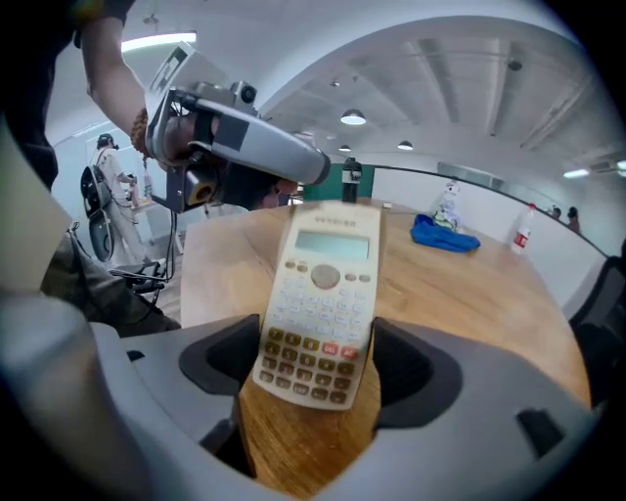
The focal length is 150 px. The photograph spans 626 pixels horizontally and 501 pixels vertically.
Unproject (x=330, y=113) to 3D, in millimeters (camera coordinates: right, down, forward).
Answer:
(497, -4335, 3764)

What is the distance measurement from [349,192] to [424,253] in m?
0.437

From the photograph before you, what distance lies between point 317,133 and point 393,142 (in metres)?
2.840

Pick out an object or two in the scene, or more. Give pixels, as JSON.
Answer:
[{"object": "worktop", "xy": [470, 295]}, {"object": "calculator", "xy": [324, 284]}]

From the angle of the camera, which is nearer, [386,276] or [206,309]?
[206,309]

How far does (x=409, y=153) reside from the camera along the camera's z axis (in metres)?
4.175

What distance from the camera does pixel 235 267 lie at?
222 mm

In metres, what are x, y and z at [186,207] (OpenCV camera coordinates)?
(-0.135, -0.042, 0.124)

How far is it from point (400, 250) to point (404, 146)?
225.44 inches

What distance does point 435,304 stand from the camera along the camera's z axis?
162 millimetres

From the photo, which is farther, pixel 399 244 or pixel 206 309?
pixel 399 244

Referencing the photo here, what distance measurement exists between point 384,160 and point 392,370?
6.538m

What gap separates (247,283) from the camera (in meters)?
0.193

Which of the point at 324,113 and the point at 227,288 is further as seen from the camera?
the point at 324,113

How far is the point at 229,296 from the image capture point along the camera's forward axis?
0.168 m

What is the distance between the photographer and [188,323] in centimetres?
12.5

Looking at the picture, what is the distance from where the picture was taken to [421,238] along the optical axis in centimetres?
33.6

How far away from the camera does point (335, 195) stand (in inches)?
45.22
